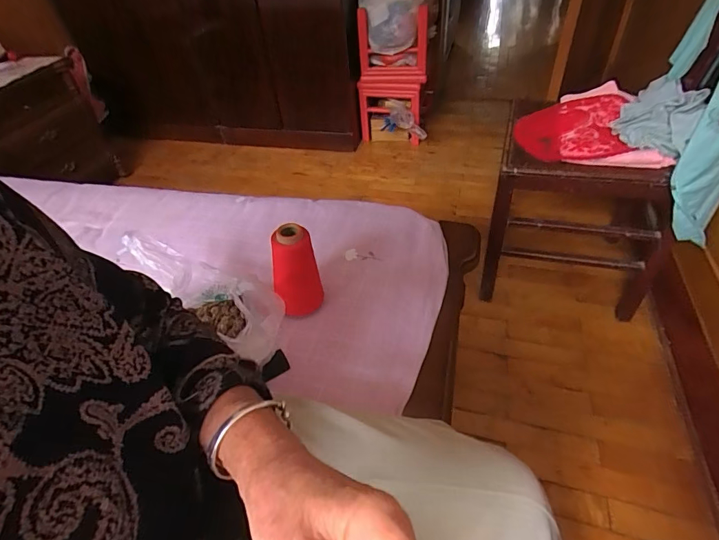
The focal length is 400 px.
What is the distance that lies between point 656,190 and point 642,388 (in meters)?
0.451

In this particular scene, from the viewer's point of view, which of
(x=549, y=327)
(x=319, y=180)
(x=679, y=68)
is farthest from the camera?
(x=319, y=180)

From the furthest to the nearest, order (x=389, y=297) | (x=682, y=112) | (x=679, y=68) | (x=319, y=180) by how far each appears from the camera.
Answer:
(x=319, y=180) > (x=679, y=68) > (x=682, y=112) > (x=389, y=297)

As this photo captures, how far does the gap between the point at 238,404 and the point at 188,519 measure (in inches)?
3.78

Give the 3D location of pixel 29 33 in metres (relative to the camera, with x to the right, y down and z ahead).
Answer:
(-1.234, -0.885, 1.389)

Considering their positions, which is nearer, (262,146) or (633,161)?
(633,161)

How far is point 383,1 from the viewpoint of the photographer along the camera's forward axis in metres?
1.377

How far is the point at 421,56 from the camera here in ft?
4.701

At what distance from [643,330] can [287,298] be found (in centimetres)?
92.6

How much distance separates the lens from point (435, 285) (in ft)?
2.394

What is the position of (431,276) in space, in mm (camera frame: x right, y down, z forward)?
(130, 10, 736)

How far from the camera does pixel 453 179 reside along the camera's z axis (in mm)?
1576

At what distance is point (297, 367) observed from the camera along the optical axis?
2.000 feet

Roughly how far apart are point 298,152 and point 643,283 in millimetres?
1351

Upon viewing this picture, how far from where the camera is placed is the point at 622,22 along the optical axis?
136.2 centimetres

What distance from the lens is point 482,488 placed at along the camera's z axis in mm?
413

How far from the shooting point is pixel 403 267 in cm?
73.9

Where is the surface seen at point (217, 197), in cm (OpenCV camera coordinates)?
(-34.6, -17.9, 95.3)

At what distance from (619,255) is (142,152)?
1.906 meters

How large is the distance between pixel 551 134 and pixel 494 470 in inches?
31.03

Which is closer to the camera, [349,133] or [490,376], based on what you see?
[490,376]

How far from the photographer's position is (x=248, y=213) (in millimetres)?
878

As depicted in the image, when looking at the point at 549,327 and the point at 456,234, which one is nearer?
the point at 456,234
